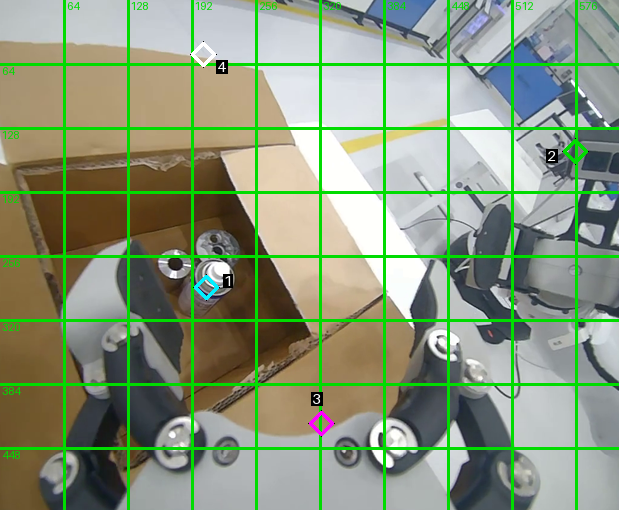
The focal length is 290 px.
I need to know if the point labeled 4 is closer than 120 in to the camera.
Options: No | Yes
Yes
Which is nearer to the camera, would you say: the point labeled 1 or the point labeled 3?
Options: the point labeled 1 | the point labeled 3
the point labeled 3
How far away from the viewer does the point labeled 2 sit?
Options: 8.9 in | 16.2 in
8.9 in
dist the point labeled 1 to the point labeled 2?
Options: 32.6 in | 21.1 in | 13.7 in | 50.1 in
13.7 in
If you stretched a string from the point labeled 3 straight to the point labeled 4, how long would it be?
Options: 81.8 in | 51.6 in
81.8 in
